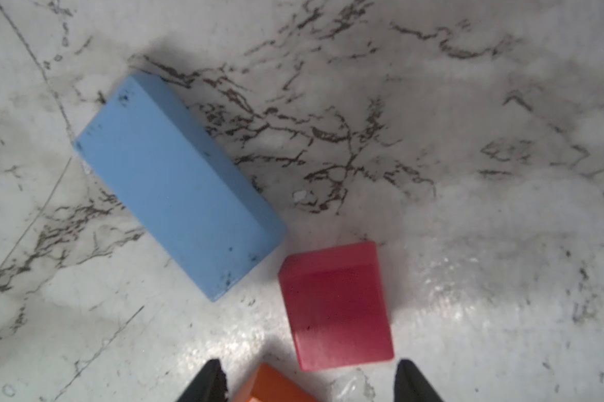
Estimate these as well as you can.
Prompt: How broad is the red block at pixel 334,304?
Response: 3 cm.

Prompt: How far does the worktop at pixel 580,48 lie from the point of view of this shot?
Options: 9 cm | 5 cm
Response: 9 cm

Prompt: From where this photo was taken, how far away is the red block at pixel 334,304?
Options: 10 cm | 17 cm | 3 cm | 6 cm
Response: 10 cm

Prompt: How far into the scene is the blue brick at pixel 174,181, counting from the camera?
Options: 20 cm | 10 cm
Response: 10 cm

